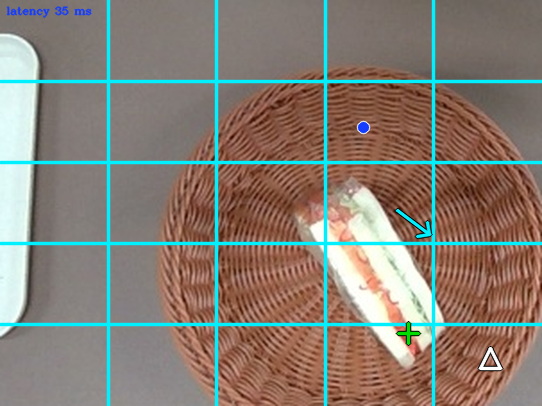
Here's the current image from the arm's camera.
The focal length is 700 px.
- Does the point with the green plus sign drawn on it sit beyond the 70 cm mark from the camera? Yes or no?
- no
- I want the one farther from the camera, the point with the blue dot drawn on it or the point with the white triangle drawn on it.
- the point with the blue dot drawn on it
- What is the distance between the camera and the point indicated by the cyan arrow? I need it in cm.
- Roughly 55.8 cm from the viewpoint.
